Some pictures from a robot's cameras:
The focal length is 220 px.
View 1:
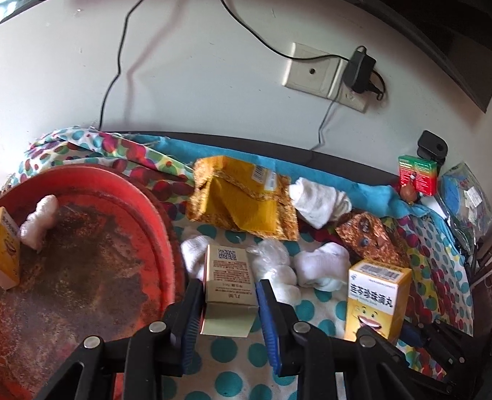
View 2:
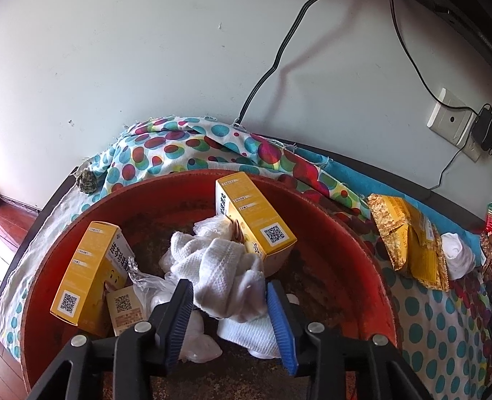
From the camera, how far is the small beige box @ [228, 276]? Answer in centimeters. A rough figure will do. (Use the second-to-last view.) 12
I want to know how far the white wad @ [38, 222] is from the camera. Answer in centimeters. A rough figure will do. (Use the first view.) 17
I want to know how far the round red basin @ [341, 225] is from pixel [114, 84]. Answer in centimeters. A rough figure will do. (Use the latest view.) 44
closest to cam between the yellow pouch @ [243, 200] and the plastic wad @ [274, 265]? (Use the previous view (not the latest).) plastic wad
